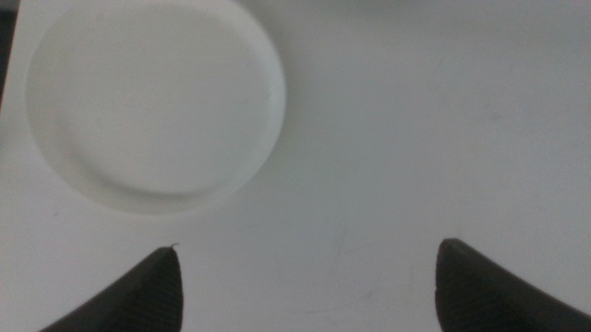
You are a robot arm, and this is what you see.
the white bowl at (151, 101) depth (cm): 32.1
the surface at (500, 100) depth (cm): 34.4
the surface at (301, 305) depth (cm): 31.8
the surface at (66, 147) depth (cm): 31.2
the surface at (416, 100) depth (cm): 34.0
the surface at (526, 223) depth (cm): 33.6
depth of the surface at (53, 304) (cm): 30.5
